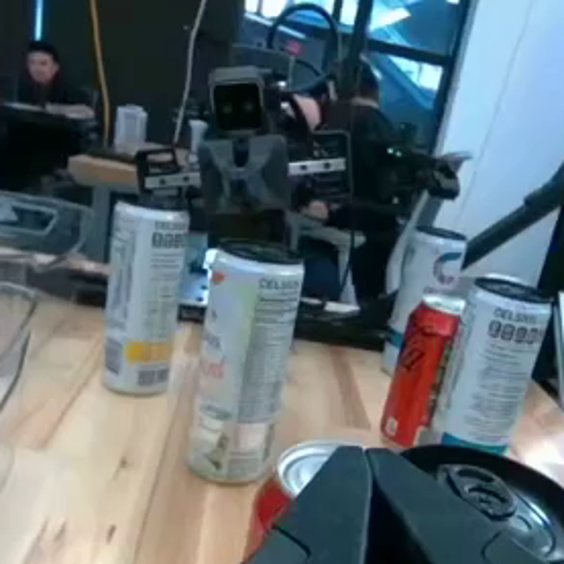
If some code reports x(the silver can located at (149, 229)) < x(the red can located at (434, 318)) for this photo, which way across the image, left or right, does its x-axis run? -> right
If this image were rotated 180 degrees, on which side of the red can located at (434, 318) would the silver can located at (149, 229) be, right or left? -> right
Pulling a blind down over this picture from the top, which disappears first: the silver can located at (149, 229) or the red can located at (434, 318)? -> the silver can
